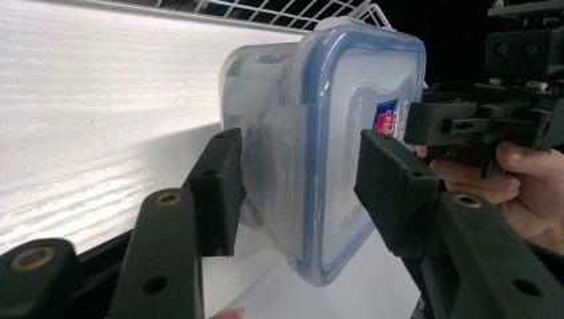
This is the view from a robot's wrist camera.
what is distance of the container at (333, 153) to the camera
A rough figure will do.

104 mm.

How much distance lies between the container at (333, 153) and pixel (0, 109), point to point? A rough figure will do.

195 mm.

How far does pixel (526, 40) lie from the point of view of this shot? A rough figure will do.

192 mm.

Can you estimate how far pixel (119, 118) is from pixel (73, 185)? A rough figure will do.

55 mm.

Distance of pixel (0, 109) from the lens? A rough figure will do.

168 mm.

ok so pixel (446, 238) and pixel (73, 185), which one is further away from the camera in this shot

Pixel (73, 185).

